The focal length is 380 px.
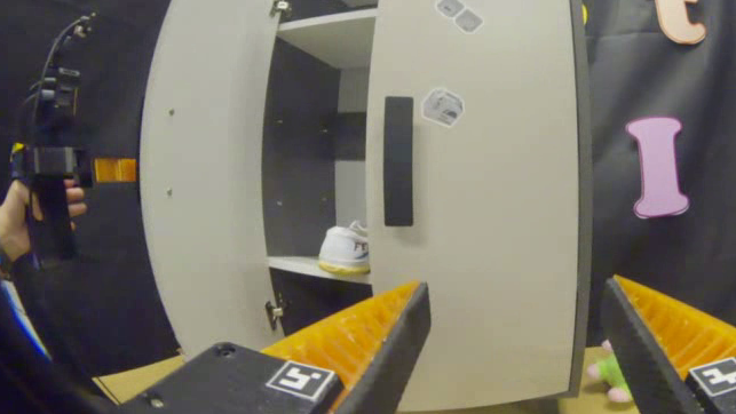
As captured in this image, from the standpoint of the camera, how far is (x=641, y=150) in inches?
29.83

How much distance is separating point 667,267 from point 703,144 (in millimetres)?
412

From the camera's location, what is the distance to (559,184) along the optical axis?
0.387 metres

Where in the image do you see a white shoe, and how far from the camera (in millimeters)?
(345,251), 515 millimeters

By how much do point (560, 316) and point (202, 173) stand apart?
1.707ft

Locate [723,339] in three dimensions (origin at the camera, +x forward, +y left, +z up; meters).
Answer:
(0.062, -0.093, -0.053)

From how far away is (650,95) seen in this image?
73.2cm

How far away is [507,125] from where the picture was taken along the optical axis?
391 millimetres

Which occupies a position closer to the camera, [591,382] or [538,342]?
[538,342]

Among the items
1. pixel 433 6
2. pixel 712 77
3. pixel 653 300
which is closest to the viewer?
pixel 653 300

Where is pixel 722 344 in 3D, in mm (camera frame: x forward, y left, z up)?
(60, -90, -54)

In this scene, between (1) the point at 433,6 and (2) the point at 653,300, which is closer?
(2) the point at 653,300

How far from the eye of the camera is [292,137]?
68.3cm

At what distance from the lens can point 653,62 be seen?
0.713m

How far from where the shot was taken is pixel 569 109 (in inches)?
14.70

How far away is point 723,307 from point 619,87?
821mm

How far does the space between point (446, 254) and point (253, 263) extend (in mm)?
328

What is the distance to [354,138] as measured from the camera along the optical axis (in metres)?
0.820
